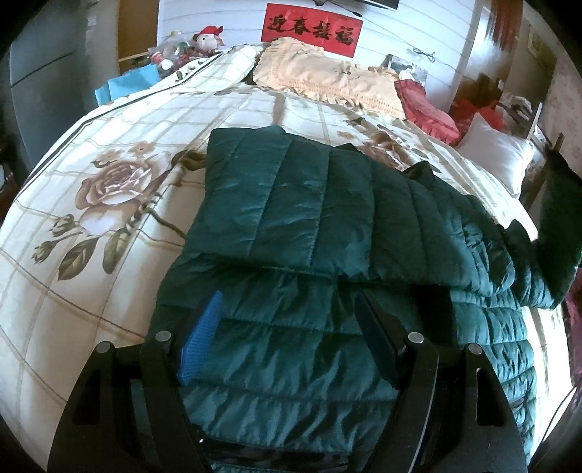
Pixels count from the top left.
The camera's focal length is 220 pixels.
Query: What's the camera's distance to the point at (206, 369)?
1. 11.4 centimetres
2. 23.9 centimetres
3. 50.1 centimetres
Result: 1
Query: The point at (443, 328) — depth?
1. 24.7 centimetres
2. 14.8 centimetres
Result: 2
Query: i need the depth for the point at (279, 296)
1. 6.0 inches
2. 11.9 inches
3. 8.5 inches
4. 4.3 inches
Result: 1
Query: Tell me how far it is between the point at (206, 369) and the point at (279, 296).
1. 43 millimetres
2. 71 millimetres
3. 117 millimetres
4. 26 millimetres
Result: 2
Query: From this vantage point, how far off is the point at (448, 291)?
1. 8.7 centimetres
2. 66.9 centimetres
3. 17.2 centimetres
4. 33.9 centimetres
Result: 3
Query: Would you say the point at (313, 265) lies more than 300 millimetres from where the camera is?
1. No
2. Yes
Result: 1
